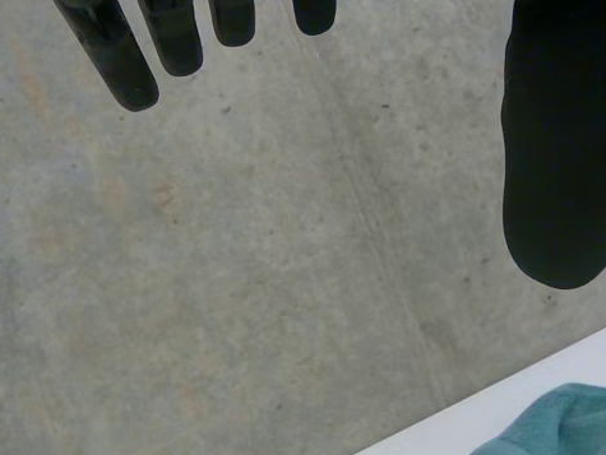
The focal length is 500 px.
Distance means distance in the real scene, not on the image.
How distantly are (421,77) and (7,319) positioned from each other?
2.040 feet

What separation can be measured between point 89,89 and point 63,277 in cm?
23.5

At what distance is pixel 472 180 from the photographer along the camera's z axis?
71.0cm

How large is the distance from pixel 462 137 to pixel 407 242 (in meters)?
0.175

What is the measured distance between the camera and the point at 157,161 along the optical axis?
646mm

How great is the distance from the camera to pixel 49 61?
62.9cm

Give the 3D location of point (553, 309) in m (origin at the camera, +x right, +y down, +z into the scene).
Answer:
(0.371, 0.122, 0.723)

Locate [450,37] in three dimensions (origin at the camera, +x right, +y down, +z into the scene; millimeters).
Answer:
(216, -277, 712)

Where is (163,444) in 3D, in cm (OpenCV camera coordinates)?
(-17.3, 27.2, 63.8)

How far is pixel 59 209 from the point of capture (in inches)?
24.71

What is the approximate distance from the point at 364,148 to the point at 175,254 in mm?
288

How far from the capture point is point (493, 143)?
718 millimetres

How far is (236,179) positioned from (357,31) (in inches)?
10.57

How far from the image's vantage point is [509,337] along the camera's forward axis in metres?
0.712

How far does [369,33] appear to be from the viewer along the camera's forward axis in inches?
27.28

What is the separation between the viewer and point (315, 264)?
2.210 ft

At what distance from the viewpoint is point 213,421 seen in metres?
0.648

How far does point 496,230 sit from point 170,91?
491mm
